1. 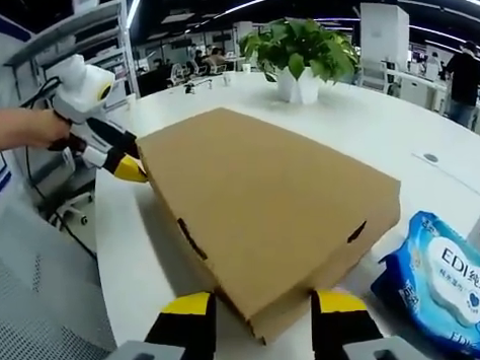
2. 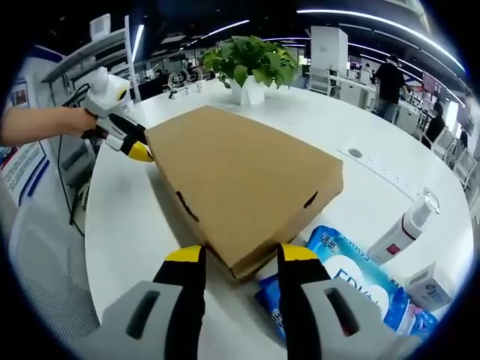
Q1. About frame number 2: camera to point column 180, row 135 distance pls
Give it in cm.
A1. Depth: 22 cm.

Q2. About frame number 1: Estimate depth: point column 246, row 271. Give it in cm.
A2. It's 10 cm away.

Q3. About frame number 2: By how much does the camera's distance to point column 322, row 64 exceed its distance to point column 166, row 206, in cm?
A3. I'd say 334 cm.

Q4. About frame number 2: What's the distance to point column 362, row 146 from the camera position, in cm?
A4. I'd say 34 cm.

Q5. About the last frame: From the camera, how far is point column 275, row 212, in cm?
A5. That's 11 cm.

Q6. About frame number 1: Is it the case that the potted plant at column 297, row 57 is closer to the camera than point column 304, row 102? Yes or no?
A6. yes

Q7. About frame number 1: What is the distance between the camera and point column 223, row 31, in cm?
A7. Around 549 cm.

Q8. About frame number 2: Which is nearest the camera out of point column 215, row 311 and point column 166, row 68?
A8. I'd say point column 215, row 311.

